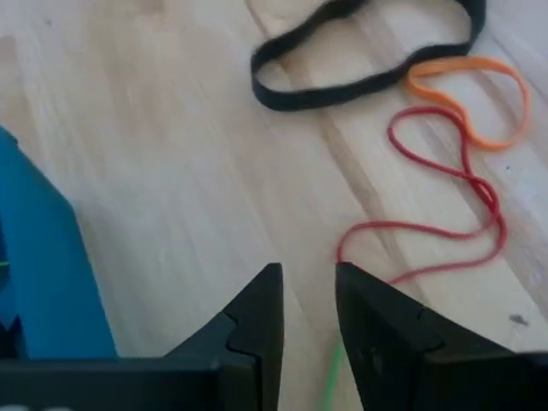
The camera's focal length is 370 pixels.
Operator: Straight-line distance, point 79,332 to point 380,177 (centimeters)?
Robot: 14.3
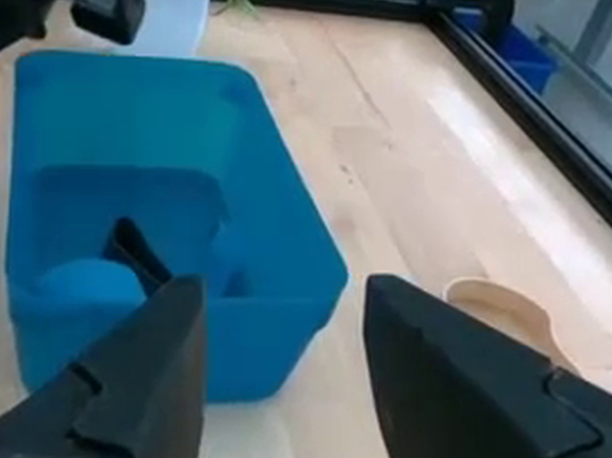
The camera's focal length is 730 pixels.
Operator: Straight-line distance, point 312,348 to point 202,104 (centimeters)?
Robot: 15.2
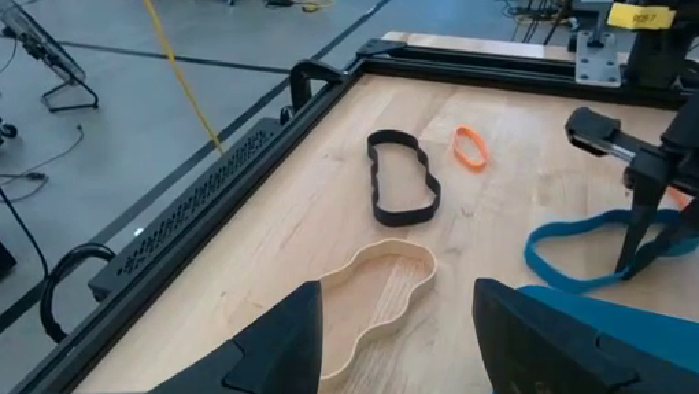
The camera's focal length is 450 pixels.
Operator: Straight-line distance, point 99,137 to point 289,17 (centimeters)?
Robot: 189.8
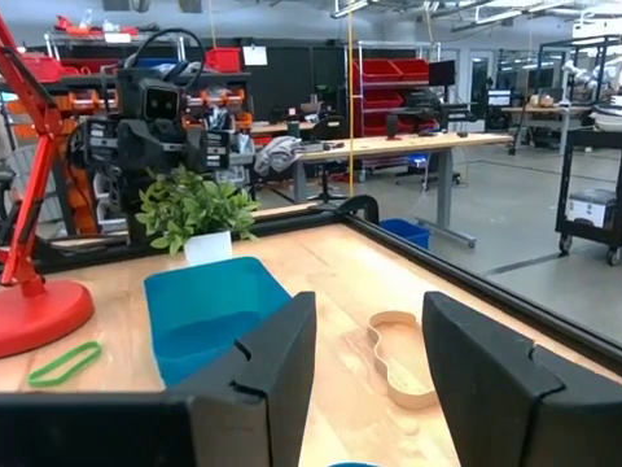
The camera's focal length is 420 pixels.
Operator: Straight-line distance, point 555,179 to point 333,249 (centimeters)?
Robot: 500.0
